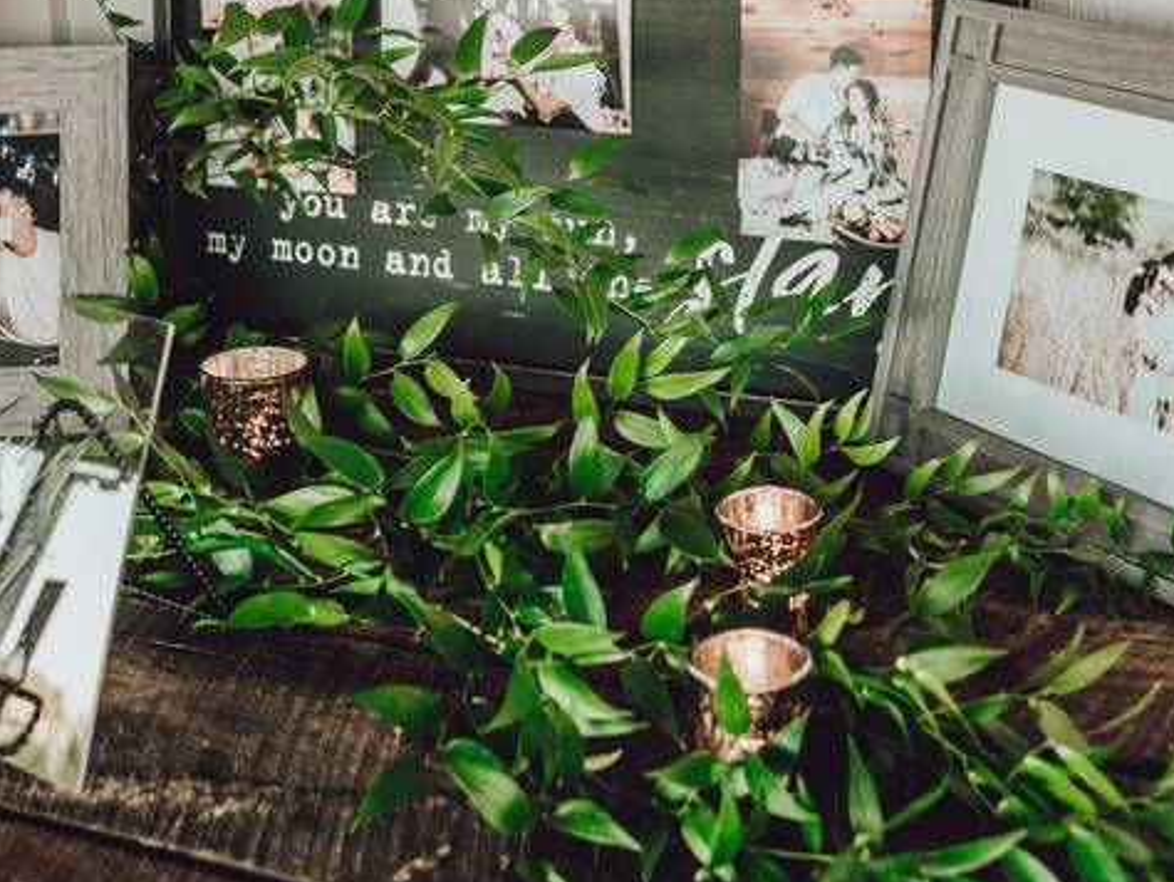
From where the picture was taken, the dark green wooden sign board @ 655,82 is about 137.4 cm away.
